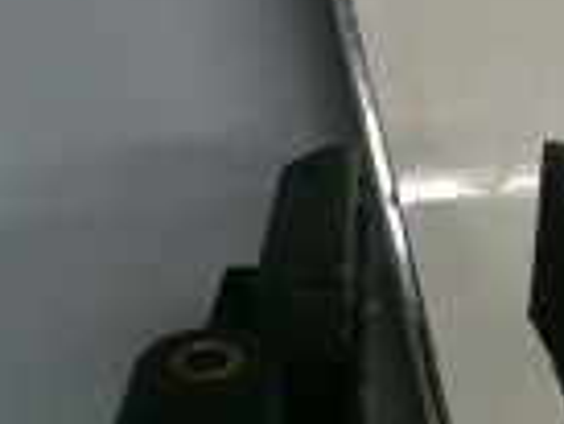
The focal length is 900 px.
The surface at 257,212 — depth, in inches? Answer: 5.3 inches.
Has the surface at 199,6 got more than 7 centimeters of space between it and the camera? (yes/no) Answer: Yes.
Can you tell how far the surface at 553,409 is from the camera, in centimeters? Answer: 13.1 centimeters.
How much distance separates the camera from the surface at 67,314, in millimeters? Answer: 125 millimeters.
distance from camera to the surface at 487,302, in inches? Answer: 5.4 inches.
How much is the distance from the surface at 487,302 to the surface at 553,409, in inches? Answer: 0.7 inches.
